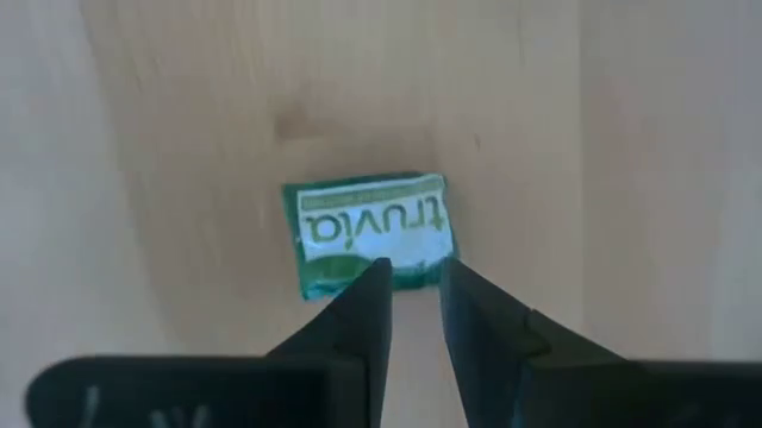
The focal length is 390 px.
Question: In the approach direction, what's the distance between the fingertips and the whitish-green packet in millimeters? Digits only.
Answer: 6

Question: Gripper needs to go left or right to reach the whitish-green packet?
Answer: left

